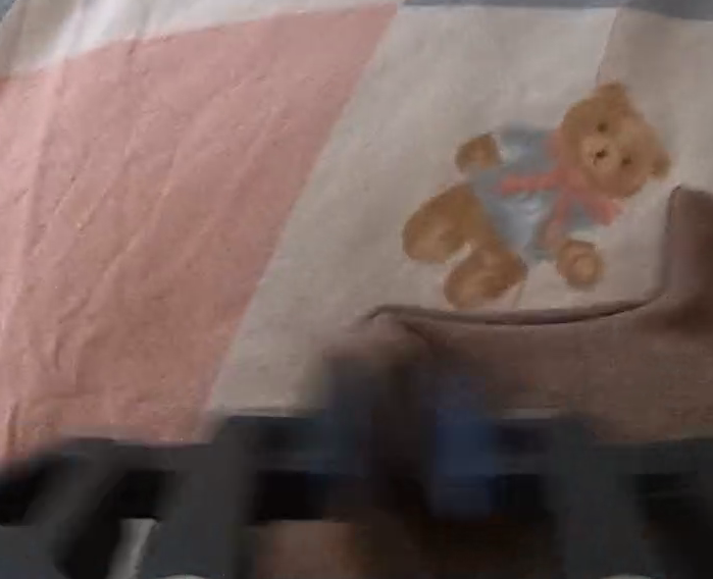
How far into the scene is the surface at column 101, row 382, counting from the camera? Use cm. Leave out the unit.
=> 18.4
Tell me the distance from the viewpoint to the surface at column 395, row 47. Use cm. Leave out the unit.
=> 20.7
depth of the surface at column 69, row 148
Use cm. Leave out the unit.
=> 20.1
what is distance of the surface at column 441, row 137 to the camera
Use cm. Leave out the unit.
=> 20.0
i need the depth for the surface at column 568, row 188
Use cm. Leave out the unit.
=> 20.1
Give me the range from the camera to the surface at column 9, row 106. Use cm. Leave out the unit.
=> 20.7
